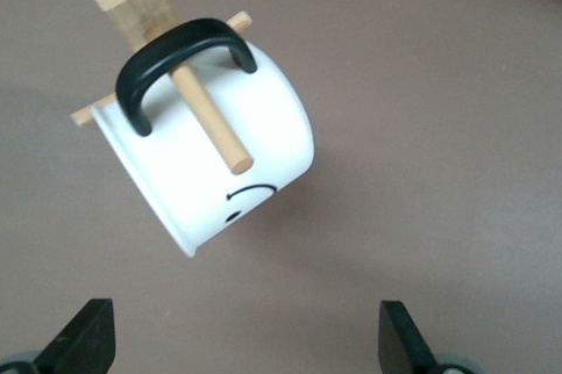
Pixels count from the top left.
In gripper coordinates, the offset from the fingertips to the black handle at [194, 36] is 22 mm to the left, 108 mm up and 29 mm forward.
To line up on the white smiley cup at [150, 127], the camera view shows the gripper should go up.
In the photo, the white smiley cup at [150, 127] is found to the left of the gripper.
In the pointing direction, the distance still to close between the jaws and the white smiley cup at [150, 127] is 47 mm.
